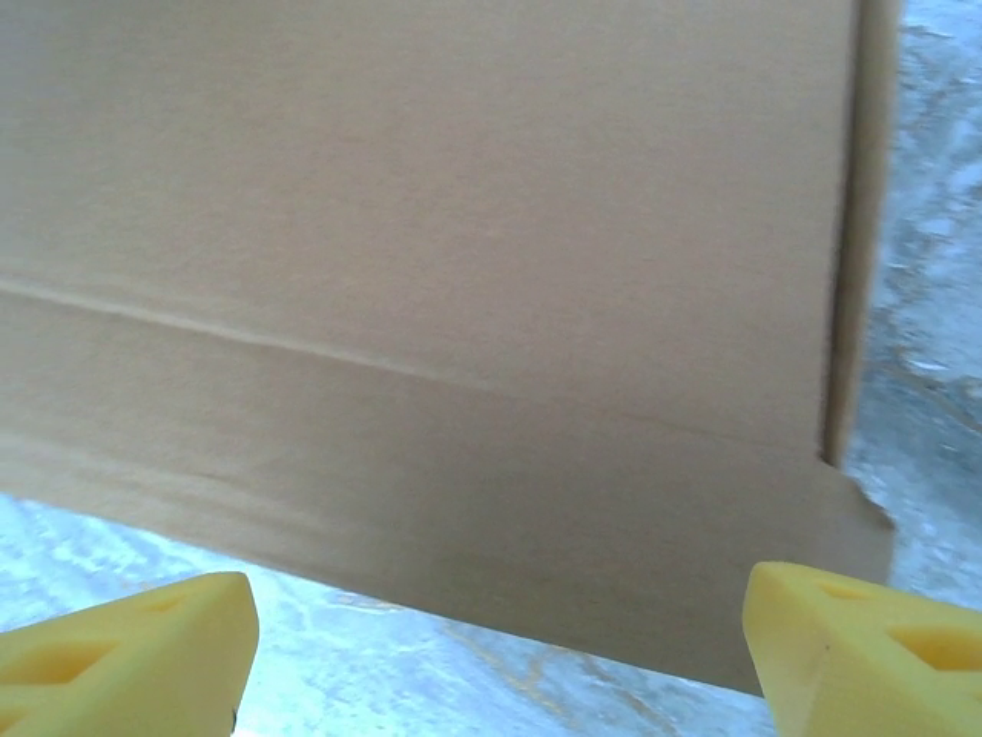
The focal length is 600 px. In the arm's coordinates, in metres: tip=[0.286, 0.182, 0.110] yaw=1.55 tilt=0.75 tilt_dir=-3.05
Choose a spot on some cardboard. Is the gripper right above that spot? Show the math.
Cardboard: at (427, 303)
Spot straight below the gripper: (529, 578)
Error right in the picture ≈ -0.033 m
Error up in the picture ≈ 0.091 m
Picture right, in the arm's axes = (cos(yaw), sin(yaw)) = (cos(1.55), sin(1.55)) = (0.021, 1.000)
Picture up, in the arm's axes = (-sin(yaw), cos(yaw)) = (-1.000, 0.021)
Move = error right × picture right + error up × picture up = -0.033 × (0.021, 1.000) + 0.091 × (-1.000, 0.021) = (-0.092, -0.031) m
Goal = tip + move = (0.286, 0.182) + (-0.092, -0.031) = (0.194, 0.151) m
Distance to move = √((-0.092)² + (-0.031)²) = 0.097 m
Lined up (within 0.02 m)? 0.097 ≥ 0.02, so no
